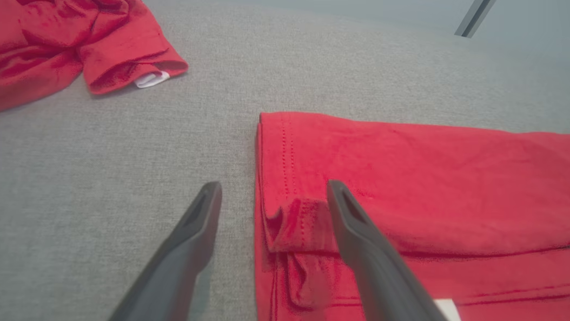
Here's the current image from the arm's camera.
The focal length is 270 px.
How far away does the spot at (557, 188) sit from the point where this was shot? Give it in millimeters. 174
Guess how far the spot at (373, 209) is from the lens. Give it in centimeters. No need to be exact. 14
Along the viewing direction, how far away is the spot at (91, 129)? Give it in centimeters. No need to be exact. 16
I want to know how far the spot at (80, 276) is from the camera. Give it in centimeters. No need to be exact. 11
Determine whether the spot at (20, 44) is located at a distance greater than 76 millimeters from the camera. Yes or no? Yes
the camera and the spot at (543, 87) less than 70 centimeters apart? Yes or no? Yes
